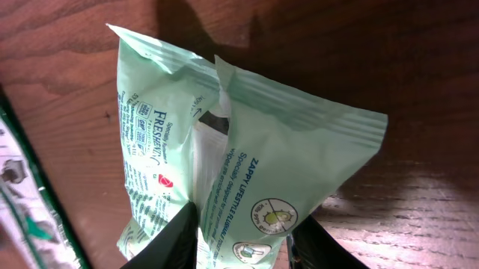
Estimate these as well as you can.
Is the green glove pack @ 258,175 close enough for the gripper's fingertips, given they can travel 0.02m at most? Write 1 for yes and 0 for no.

0

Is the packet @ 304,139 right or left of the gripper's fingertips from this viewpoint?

Right.

